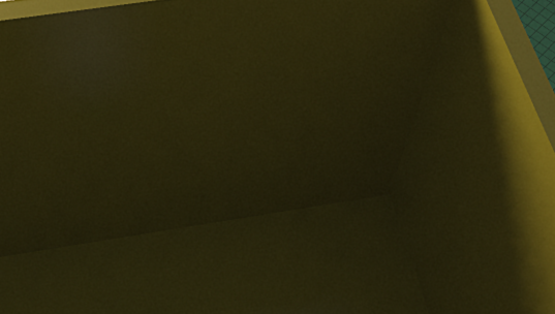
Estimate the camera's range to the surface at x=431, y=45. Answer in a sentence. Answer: The picture puts the surface at x=431, y=45 at a depth of 52.9 cm.
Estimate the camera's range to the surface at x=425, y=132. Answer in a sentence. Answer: Seen from the camera, the surface at x=425, y=132 lies at a depth of 57.2 cm.
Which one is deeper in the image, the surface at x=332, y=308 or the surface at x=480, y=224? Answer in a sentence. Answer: Between the surface at x=480, y=224 and the surface at x=332, y=308, the object deeper in the scene is the surface at x=332, y=308.
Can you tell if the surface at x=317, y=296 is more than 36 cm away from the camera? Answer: yes
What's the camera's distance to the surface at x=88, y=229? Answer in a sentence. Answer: Measured from the camera, the surface at x=88, y=229 is 61.0 cm away.
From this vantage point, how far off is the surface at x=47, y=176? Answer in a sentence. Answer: The distance between the camera and the surface at x=47, y=176 comes out to 54.9 cm.
